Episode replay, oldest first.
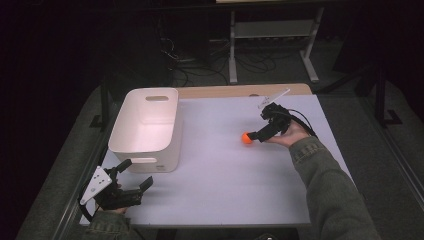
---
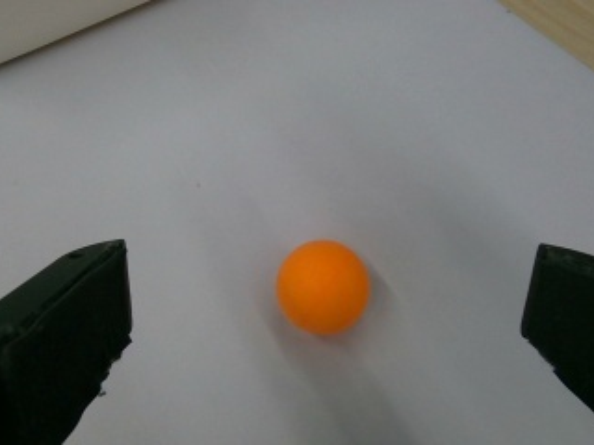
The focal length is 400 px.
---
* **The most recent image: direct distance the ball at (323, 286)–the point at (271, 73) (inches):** 6
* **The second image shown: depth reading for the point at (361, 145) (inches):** 9
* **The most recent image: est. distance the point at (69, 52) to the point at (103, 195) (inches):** 5
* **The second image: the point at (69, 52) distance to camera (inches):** 10
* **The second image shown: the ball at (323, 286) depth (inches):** 6
